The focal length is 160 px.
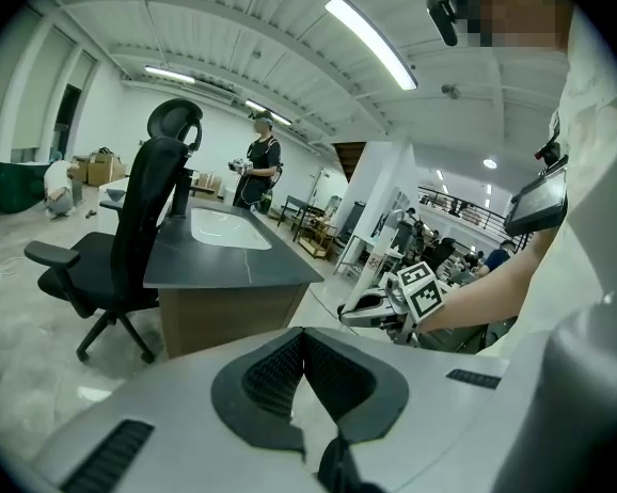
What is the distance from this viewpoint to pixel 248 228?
2.342 ft

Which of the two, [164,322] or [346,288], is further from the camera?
[346,288]

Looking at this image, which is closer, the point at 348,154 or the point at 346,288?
the point at 346,288

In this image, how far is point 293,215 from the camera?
4049mm

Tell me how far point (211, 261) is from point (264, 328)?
333 millimetres

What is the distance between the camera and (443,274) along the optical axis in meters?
2.168

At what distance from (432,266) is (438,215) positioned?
3144 mm

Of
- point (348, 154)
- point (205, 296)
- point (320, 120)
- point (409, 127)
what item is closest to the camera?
point (205, 296)

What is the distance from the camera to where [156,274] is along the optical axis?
0.228 m

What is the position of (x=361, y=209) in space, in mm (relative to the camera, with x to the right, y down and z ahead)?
(1066, -743, 3153)

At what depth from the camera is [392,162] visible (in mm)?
2375

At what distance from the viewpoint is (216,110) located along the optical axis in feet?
9.963

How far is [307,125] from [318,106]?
979mm

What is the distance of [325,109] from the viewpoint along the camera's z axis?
110.10 inches

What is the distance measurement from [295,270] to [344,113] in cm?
360.5

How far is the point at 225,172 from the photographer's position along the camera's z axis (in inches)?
153.64

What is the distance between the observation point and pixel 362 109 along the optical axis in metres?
2.088

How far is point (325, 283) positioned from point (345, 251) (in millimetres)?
808

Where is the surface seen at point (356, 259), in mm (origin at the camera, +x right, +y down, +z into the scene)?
(826, 231, 2756)

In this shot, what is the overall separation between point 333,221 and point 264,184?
74.03 inches

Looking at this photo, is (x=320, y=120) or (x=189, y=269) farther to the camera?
(x=320, y=120)

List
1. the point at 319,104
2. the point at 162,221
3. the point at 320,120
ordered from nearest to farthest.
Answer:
the point at 162,221 → the point at 319,104 → the point at 320,120

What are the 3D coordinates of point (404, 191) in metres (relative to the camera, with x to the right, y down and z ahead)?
(2.513, -1.444, 3.826)
